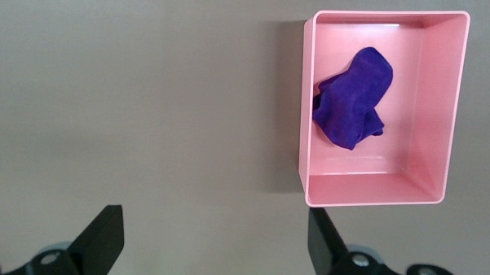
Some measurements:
<question>Determine if the end effector, advanced 200 mm along its pointing direction, would still be short of the purple-blue cloth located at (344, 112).</question>
<answer>Yes.</answer>
<question>distance left right from fingers to the purple-blue cloth? Answer in mm.</question>
<answer>198 mm right.</answer>
